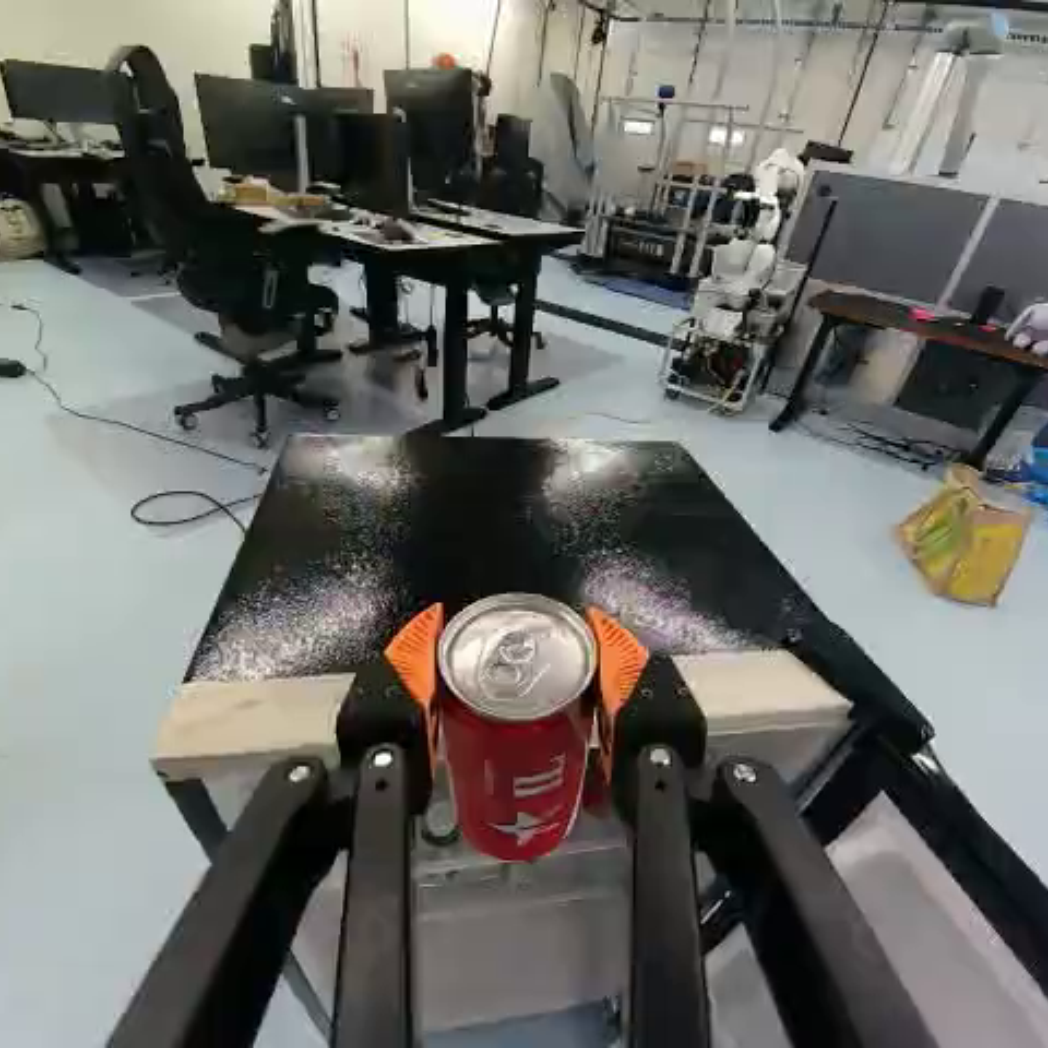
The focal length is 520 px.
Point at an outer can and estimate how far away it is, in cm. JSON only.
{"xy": [514, 653], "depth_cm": 17.0}
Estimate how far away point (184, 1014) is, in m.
0.078
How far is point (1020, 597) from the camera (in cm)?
185.3
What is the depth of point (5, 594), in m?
1.368
